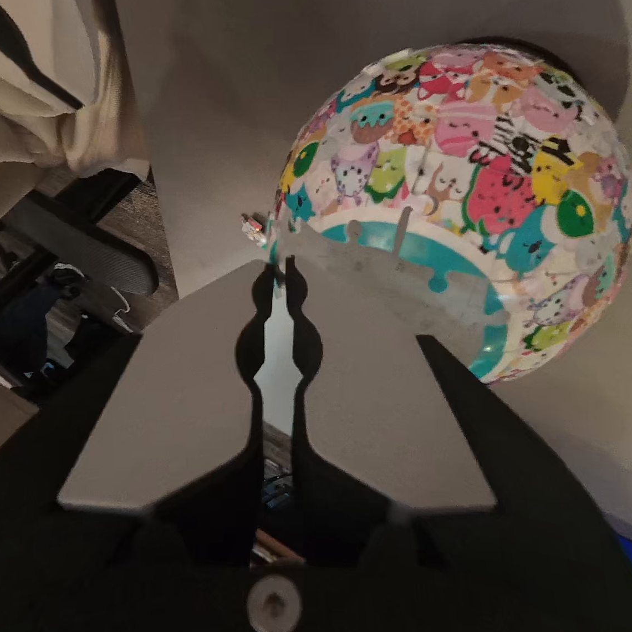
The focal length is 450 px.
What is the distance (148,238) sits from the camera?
1900mm

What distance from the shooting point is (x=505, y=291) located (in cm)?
12.8

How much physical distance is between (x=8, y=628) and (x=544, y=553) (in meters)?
0.064

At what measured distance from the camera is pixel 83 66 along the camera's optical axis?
136 millimetres

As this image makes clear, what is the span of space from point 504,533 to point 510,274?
3.12 inches

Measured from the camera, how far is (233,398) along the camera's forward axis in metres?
0.079

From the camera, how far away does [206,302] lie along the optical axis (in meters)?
0.103

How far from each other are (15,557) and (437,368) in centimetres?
7.3

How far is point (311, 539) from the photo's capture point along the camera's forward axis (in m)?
0.368

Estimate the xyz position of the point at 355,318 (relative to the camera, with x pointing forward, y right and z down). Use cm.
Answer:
(10.1, 0.8, 0.0)

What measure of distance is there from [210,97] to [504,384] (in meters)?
0.295

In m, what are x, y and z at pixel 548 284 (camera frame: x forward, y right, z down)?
(0.129, 0.063, -0.009)

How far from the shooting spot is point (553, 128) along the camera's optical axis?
0.410ft

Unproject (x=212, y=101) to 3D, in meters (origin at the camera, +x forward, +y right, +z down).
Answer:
(0.277, -0.068, -0.139)

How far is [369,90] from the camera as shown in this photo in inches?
5.49

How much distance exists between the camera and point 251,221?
1.132ft
